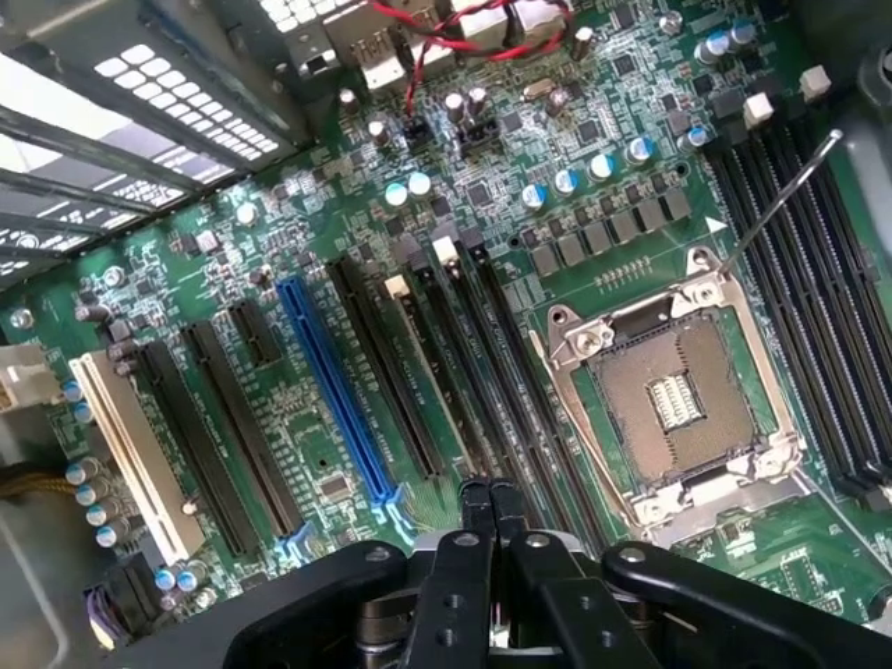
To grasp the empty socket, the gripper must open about 4.7 centimeters.
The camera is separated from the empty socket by 20.9 centimeters.
